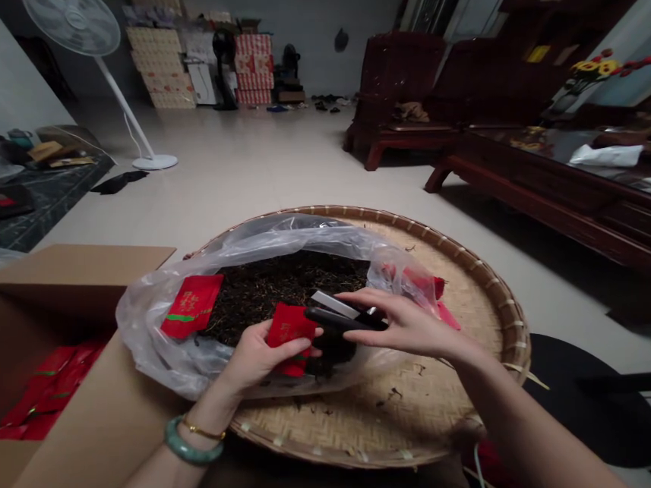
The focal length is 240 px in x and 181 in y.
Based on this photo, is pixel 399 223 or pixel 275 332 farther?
pixel 399 223

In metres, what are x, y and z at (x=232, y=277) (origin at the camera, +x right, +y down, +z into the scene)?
(-0.177, 0.082, 0.434)

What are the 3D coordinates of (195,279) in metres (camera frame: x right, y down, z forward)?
(-0.239, 0.086, 0.414)

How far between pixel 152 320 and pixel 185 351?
0.082 metres

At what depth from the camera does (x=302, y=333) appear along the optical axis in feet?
0.988

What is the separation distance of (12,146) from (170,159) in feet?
2.920

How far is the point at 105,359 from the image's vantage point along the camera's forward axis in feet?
1.196

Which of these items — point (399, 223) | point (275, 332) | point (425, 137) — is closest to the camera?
point (275, 332)

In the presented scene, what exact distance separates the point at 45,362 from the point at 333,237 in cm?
94.2

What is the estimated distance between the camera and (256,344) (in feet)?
0.953

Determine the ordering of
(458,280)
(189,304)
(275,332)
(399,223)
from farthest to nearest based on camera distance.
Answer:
1. (399,223)
2. (458,280)
3. (189,304)
4. (275,332)

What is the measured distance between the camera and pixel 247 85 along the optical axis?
344.9 cm

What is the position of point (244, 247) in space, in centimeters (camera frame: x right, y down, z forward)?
(-14.0, 0.7, 39.4)

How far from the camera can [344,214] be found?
745 mm

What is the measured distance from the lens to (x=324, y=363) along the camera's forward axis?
372mm

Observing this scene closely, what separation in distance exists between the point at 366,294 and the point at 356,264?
0.185 m

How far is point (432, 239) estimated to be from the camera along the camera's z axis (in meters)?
0.677

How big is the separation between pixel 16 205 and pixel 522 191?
2.540 metres

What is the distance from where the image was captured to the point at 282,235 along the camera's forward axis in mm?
421

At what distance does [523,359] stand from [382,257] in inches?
11.26

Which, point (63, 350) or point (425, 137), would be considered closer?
point (63, 350)

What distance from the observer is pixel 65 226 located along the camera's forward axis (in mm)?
1198

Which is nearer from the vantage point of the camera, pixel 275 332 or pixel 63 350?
pixel 275 332
